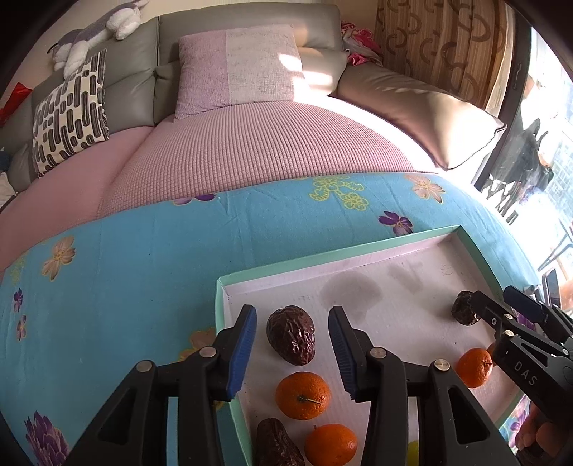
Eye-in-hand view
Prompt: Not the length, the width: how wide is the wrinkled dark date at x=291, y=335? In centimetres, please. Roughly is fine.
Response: Roughly 3 centimetres.

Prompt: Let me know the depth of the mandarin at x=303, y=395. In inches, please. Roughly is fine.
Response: Roughly 5 inches from the viewpoint.

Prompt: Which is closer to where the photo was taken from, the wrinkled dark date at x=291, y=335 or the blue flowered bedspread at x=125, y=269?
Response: The closer one is the wrinkled dark date.

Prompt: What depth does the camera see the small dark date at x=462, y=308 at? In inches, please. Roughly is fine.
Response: Approximately 6 inches.

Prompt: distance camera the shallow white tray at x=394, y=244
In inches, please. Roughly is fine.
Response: It's about 8 inches away.

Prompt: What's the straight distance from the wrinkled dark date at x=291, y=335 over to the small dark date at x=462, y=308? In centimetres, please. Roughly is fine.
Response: ~17 centimetres

